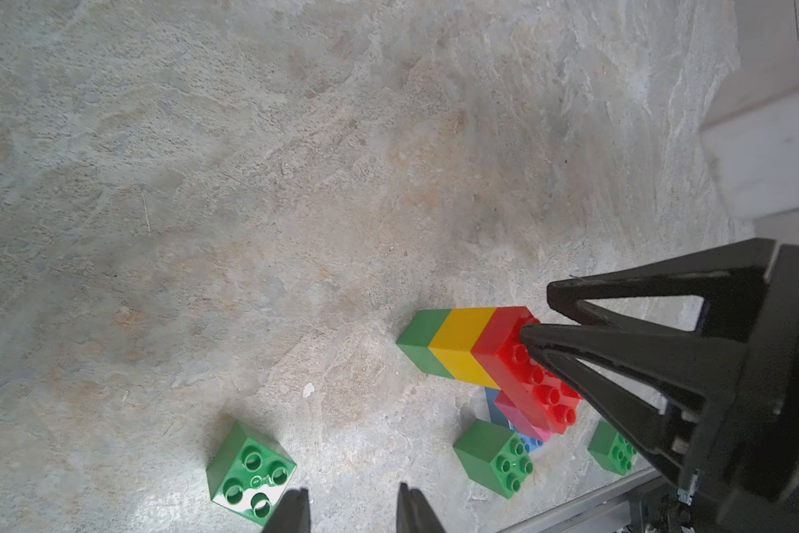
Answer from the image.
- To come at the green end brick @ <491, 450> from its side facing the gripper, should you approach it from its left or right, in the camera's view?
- left
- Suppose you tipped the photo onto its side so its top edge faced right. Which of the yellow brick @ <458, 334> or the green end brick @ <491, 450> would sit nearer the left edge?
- the green end brick
